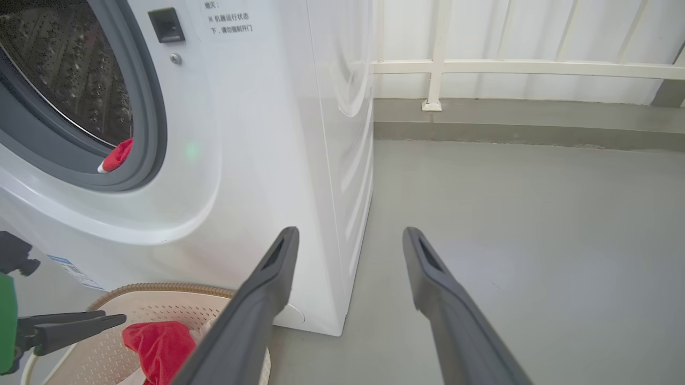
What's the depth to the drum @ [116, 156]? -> Approximately 287 mm.
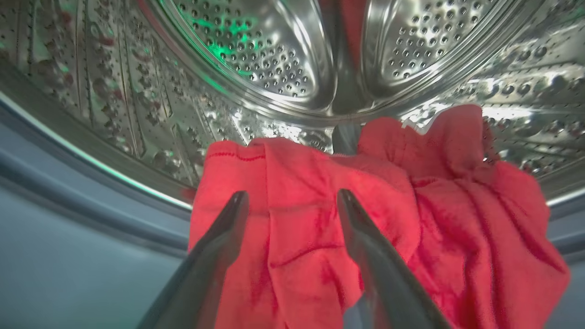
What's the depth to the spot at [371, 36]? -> Approximately 285 mm.
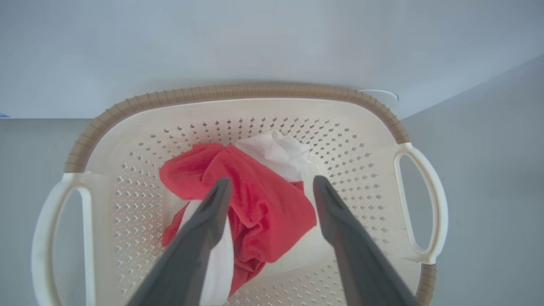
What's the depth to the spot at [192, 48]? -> Approximately 133 mm.
